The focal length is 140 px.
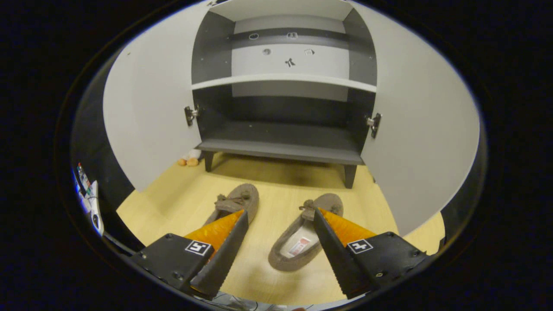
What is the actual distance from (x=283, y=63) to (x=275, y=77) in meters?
0.32

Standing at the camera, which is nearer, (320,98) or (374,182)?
(374,182)

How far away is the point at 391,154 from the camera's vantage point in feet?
0.56

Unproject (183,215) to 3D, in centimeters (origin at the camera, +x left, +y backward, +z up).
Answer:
(22.8, -25.5, -15.8)

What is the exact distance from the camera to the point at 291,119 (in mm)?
523

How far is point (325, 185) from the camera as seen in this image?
0.38 meters

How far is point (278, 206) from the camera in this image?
1.023 ft

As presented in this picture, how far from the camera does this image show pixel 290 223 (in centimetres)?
27.1

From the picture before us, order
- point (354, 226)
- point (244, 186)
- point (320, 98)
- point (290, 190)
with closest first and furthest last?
point (354, 226), point (244, 186), point (290, 190), point (320, 98)

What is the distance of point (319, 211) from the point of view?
0.461ft

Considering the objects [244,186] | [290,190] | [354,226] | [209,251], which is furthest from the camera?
[290,190]

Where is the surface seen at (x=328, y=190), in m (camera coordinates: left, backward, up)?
(-0.145, -0.358, -0.100)

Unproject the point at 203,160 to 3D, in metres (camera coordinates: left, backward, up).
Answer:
(0.270, -0.460, -0.008)

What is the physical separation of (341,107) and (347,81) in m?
0.28

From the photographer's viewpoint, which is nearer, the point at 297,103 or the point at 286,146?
the point at 286,146

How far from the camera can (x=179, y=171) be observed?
40.1 centimetres

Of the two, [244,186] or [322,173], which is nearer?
[244,186]

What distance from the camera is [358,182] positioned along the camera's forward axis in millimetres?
381

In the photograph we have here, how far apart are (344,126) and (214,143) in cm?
46.8

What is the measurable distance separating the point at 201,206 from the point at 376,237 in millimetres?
350

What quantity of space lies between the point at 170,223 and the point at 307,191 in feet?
1.23

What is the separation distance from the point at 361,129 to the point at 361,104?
81 mm

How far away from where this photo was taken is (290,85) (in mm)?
450
